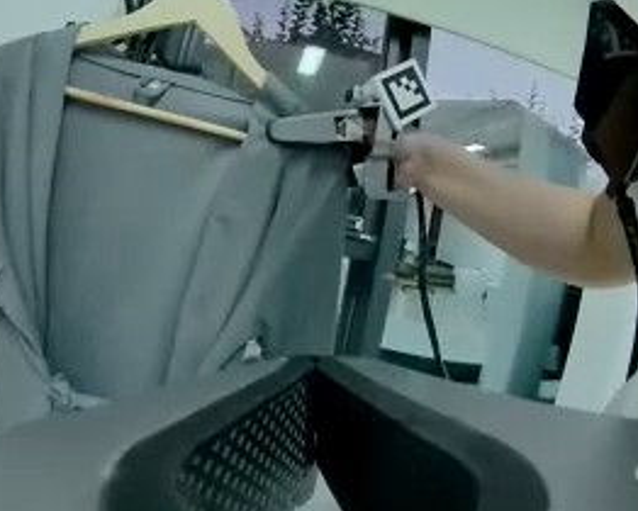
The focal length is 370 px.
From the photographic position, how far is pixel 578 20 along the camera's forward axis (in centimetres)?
94.9

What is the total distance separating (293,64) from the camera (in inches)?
38.62

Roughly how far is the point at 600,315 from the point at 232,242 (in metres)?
1.217

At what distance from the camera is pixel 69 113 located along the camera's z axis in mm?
351

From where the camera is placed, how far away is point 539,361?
149.1 cm

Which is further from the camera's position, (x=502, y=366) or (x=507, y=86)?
(x=502, y=366)

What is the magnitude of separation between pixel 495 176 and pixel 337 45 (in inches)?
31.45

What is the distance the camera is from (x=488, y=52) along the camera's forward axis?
0.980 meters

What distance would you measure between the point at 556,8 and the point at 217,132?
1.263 meters

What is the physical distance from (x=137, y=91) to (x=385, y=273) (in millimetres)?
795

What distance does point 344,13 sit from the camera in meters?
0.955

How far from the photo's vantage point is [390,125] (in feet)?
1.288

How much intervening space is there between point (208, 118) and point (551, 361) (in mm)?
1725

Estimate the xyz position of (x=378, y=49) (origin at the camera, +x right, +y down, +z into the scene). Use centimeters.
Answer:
(18.6, -62.0, 99.3)

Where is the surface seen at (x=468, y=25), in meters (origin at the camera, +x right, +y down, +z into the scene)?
(0.448, -0.659, 0.895)

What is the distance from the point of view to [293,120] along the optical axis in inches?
15.38

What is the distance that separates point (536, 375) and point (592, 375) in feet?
1.498

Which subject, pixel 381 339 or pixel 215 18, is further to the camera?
pixel 381 339

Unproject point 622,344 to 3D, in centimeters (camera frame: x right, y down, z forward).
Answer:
(94.6, 31.9, 98.7)

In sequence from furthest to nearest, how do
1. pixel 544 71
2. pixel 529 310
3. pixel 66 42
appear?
pixel 529 310 > pixel 544 71 > pixel 66 42

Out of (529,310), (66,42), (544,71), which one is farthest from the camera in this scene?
(529,310)

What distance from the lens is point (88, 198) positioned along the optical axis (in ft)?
1.249

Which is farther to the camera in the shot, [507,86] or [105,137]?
[507,86]
